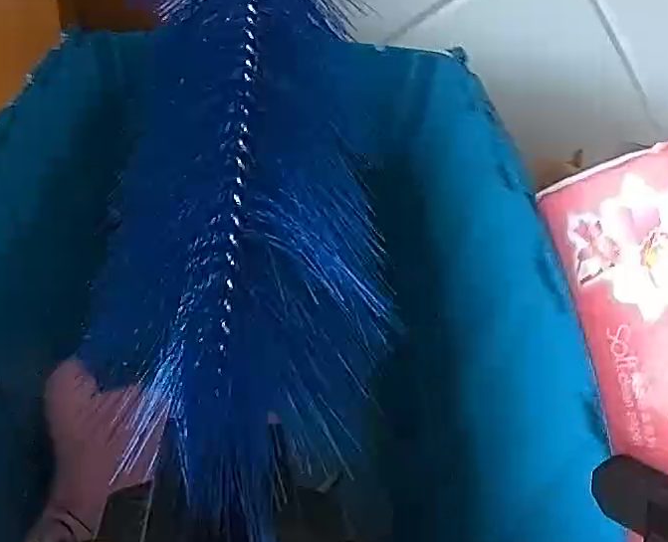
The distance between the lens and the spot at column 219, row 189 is 12.1 cm.
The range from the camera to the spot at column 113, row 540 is 7.9 cm.
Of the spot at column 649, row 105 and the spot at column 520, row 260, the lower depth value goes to the spot at column 520, row 260.
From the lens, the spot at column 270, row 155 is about 13.0 cm away.
